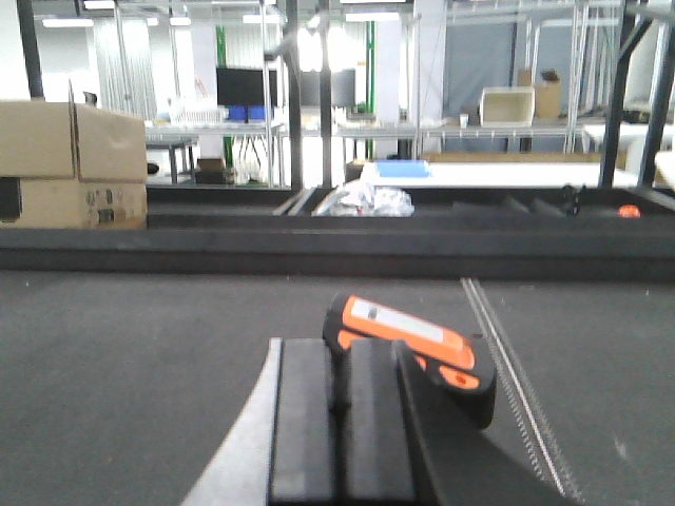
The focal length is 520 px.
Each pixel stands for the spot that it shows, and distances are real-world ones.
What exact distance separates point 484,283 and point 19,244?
2.658 feet

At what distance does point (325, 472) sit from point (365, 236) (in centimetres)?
79.2

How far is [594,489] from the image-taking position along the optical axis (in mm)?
421

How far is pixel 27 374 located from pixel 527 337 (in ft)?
1.96

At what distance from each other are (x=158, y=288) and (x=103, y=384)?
0.29m

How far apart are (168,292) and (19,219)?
344 millimetres

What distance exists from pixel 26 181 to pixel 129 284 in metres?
0.28

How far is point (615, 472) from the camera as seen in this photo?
43.8cm

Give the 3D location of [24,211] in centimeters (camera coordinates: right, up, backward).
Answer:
(-56.3, 5.2, -95.3)

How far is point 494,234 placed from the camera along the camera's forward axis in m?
0.86

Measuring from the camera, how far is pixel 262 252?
35.75 inches

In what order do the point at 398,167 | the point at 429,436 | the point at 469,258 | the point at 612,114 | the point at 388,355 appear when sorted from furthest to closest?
the point at 398,167, the point at 612,114, the point at 469,258, the point at 388,355, the point at 429,436

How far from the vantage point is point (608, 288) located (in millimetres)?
830

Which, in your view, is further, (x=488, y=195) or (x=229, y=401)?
(x=488, y=195)

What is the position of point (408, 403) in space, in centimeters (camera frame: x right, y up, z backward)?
(1.2, -2.8, -9.2)

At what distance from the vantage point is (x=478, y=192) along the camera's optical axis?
186.7 centimetres

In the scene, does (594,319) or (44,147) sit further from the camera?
(44,147)

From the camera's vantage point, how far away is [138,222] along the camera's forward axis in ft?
3.86

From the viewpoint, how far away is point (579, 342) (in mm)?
657

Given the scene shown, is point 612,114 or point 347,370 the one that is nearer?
point 347,370

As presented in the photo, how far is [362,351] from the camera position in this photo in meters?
0.11

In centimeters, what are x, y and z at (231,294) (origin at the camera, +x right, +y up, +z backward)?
(-16.8, -8.7, -83.2)

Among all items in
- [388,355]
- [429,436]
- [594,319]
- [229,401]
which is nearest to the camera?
[429,436]
